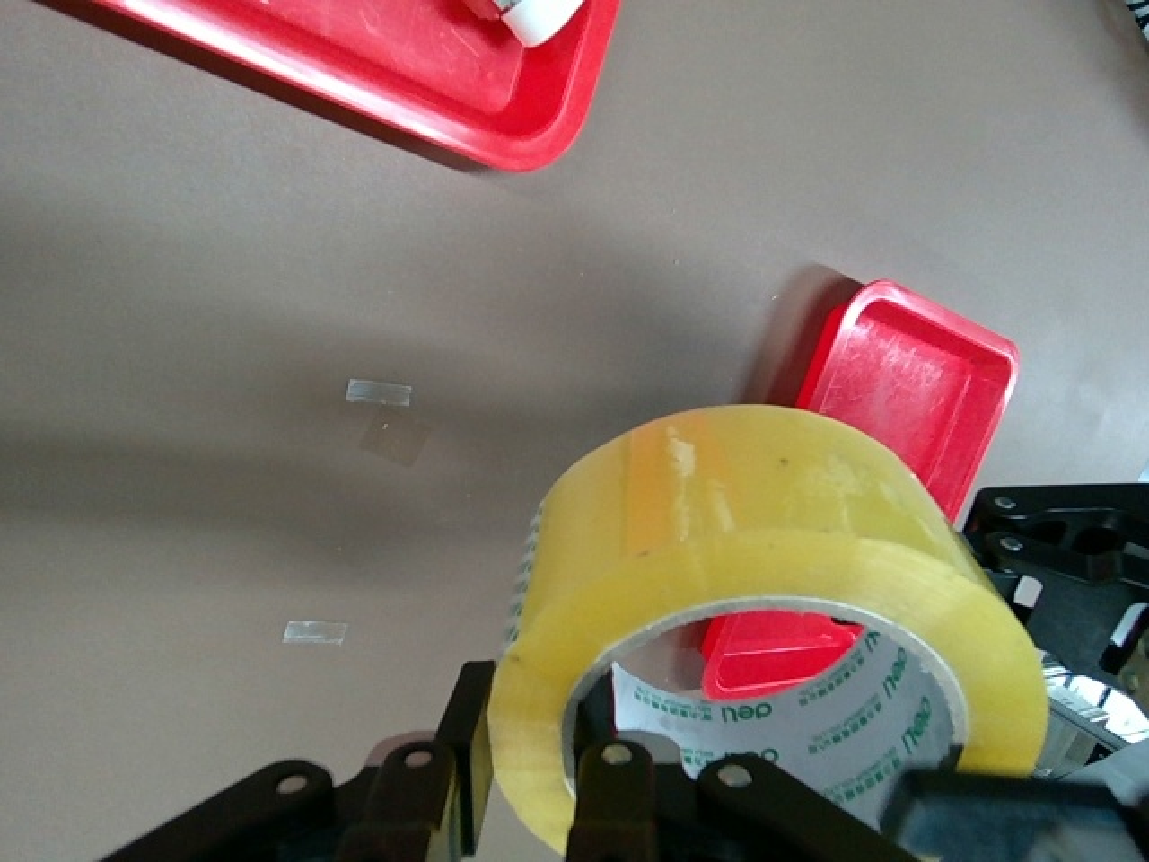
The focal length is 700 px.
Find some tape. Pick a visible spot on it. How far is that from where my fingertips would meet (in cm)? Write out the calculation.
Where the fingertips would meet: pixel (536, 701), depth ≈ 16.4 cm
Tape: pixel (715, 510), depth ≈ 11.9 cm
Ahead = object depth - fingertip depth = 11.9 - 16.4 = -4.5 cm
Right of the fingertips ≈ 3.3 cm
Down from the fingertips ≈ -5.0 cm
Distance = sqrt(ahead^2 + right^2 + down^2) = sqrt((-4.5)^2 + 3.3^2 + (-5.0)^2) = 7.5 cm
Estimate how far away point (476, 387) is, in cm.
37.0
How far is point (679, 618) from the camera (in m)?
0.121
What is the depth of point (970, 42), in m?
0.484
